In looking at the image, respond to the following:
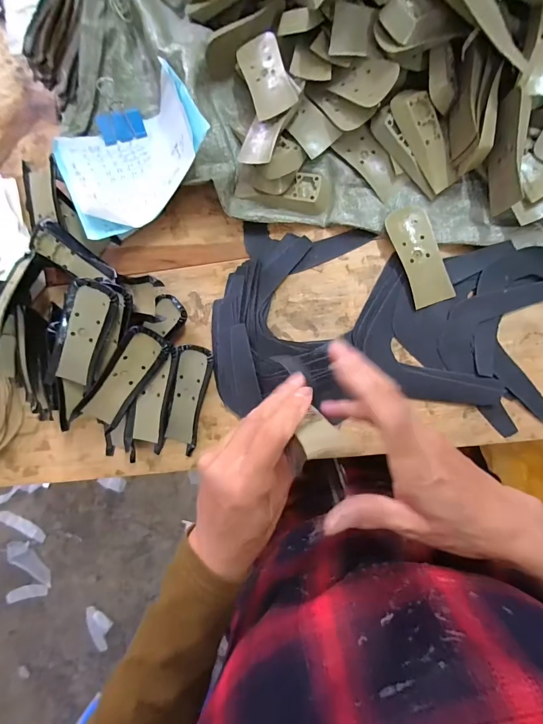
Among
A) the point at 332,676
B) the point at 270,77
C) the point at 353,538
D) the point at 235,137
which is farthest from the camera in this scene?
the point at 235,137

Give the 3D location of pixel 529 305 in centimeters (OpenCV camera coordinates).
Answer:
(27.4, -6.0, 36.5)

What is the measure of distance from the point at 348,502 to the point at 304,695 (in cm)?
9.9

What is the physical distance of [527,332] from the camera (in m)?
0.365

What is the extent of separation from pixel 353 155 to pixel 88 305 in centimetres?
32.8

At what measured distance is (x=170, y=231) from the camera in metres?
0.410

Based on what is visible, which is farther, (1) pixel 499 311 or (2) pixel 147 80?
(2) pixel 147 80

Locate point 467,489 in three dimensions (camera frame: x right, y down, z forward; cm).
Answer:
(12.3, 8.0, 21.6)

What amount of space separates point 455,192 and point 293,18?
0.831 feet

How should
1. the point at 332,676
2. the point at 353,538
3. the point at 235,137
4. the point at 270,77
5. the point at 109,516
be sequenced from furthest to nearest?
the point at 109,516 → the point at 235,137 → the point at 270,77 → the point at 353,538 → the point at 332,676

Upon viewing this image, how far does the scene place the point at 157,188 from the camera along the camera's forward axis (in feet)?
1.301

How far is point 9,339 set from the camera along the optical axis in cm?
39.1

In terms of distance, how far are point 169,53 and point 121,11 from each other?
136 millimetres

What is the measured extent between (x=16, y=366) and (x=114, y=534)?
921mm

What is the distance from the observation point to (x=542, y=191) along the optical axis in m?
0.334

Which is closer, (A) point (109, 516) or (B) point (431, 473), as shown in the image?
(B) point (431, 473)

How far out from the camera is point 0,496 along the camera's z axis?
3.731 feet

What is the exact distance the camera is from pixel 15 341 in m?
0.396

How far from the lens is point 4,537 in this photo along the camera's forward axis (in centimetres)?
111.5

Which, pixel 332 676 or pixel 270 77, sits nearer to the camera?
pixel 332 676

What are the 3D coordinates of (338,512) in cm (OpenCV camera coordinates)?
(4.2, 9.5, 21.5)

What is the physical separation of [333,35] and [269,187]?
0.517 ft

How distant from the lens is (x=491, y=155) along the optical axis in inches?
13.93
